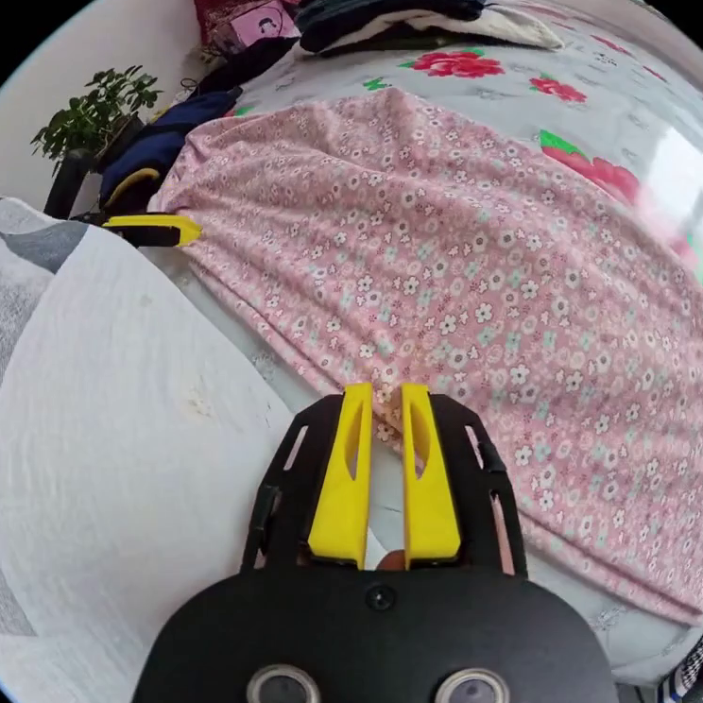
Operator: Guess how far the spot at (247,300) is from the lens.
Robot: 0.241 m
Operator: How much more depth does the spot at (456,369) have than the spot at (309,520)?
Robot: 0.105 m
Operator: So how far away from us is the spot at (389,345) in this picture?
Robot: 0.187 m
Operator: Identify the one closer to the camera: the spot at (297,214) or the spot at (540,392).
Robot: The spot at (540,392)
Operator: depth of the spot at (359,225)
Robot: 0.219 m
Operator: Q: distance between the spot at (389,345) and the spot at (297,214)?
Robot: 0.168 m
